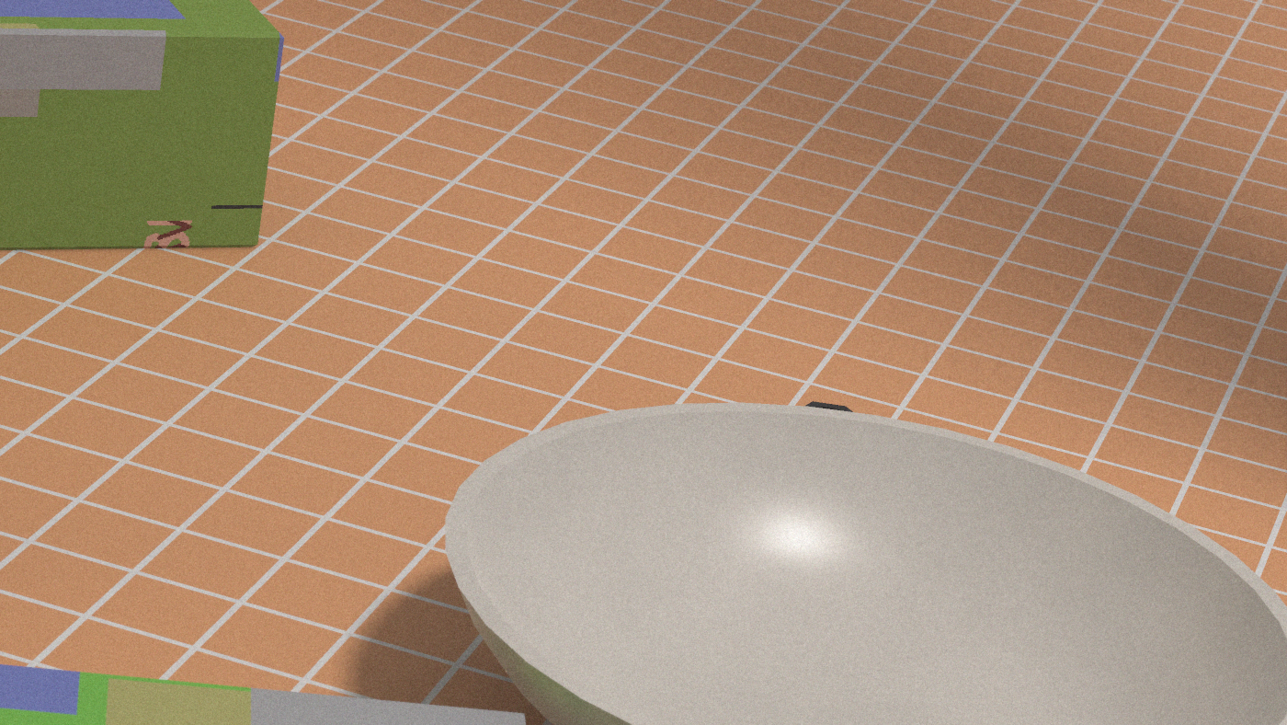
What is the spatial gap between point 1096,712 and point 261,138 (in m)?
0.197

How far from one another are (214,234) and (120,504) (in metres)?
0.106

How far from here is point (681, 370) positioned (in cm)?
65.3

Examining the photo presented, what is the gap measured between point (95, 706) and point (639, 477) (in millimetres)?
115

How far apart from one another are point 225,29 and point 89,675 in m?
0.200

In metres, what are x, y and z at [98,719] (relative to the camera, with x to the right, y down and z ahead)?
(-0.066, 0.043, 0.469)

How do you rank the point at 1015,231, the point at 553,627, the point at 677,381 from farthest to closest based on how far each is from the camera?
1. the point at 1015,231
2. the point at 677,381
3. the point at 553,627

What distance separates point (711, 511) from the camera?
22.32 inches

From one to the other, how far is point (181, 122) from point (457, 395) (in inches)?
2.85

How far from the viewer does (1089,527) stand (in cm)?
56.6

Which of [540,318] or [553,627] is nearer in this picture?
[553,627]

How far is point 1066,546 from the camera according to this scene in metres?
0.566

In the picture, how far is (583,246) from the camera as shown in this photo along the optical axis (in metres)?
0.699

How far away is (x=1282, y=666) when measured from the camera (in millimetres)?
525

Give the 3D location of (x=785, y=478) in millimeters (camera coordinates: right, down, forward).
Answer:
(21, 17, 573)

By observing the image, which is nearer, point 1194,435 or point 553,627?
point 553,627

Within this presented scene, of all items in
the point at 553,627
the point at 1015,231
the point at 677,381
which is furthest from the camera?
the point at 1015,231

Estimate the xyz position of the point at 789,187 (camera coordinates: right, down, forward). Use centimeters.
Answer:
(2.8, -3.4, 74.6)

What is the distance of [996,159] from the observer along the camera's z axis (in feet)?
2.561

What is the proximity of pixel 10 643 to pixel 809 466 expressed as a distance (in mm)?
123

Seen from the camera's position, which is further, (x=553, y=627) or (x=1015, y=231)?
(x=1015, y=231)

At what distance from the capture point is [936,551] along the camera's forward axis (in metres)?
0.571

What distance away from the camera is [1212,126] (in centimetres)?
82.3
